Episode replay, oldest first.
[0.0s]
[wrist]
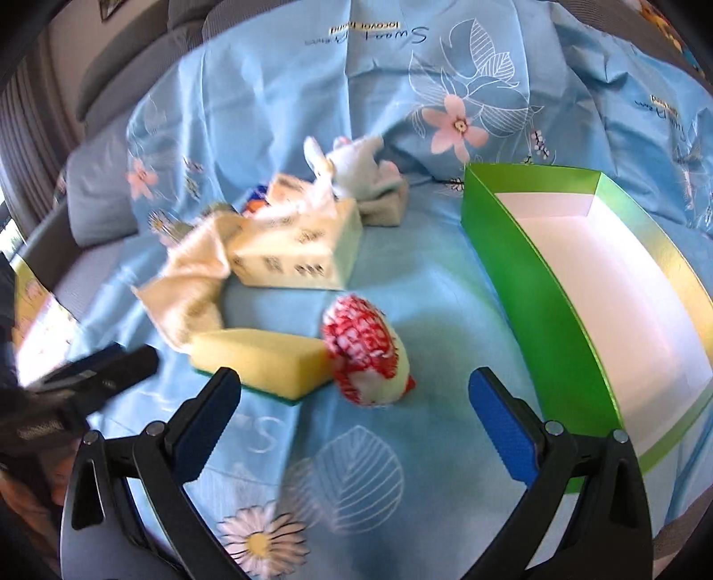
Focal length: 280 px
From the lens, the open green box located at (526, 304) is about 162 mm away.
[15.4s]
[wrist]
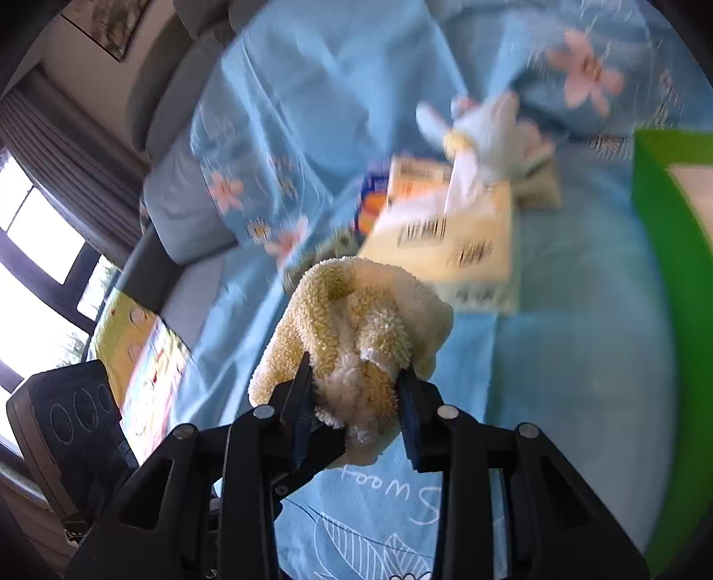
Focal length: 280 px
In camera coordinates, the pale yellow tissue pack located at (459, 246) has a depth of 161 mm.
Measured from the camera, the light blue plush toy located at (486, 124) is 158 mm away.
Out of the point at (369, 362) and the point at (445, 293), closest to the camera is the point at (369, 362).
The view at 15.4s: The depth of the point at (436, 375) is 181 mm.
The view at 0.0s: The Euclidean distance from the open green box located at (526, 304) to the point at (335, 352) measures 132 mm.
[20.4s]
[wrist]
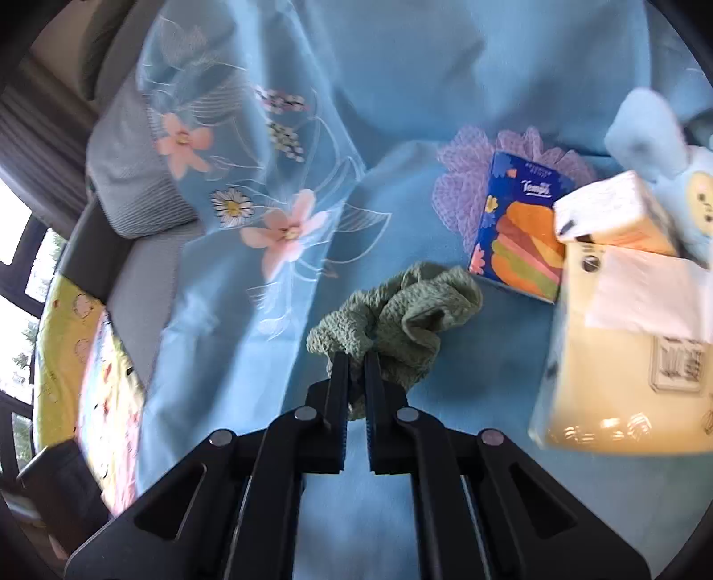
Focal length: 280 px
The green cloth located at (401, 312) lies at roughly 123 mm from the camera.
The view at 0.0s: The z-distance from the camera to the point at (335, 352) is 166 mm.
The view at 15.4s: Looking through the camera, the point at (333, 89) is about 279 mm away.
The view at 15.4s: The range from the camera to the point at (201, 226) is 569 mm.
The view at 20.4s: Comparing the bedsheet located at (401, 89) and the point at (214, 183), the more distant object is the point at (214, 183).
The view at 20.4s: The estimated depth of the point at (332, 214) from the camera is 248 mm.
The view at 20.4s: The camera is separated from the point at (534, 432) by 100 mm.
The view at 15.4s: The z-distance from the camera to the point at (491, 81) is 191 mm.
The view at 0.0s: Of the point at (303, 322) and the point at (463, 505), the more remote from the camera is the point at (303, 322).
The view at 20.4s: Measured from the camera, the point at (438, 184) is 183 mm away.
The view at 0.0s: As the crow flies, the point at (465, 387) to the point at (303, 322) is 142 mm.
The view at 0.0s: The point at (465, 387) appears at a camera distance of 170 mm.
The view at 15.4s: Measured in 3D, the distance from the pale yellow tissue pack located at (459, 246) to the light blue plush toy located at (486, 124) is 100 mm.
